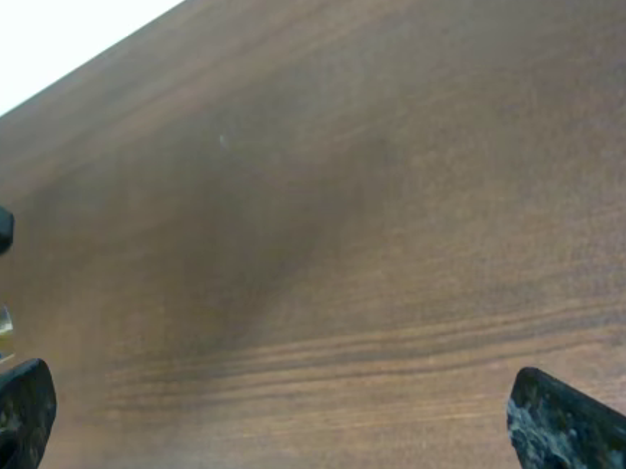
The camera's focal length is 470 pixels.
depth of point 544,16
31.6 cm.
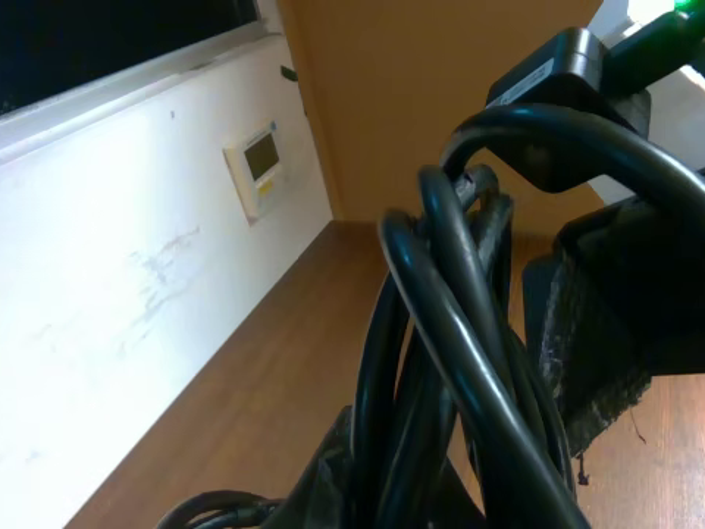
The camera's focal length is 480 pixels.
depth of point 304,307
79.7 cm.
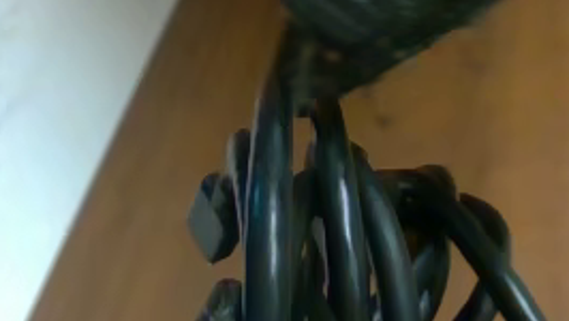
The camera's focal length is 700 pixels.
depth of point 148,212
68.9 cm.
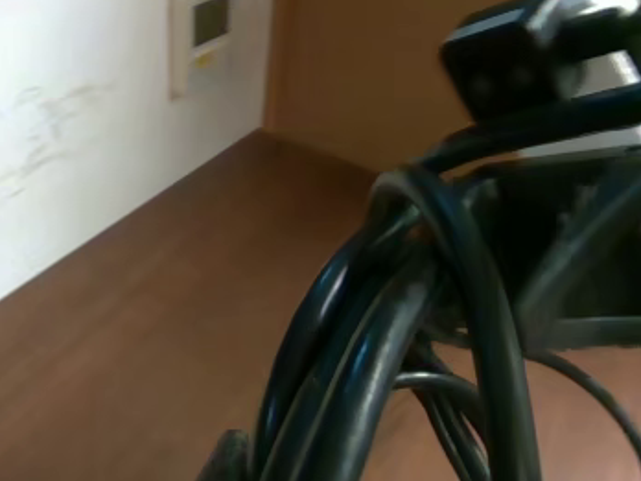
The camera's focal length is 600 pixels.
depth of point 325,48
90.0 cm.
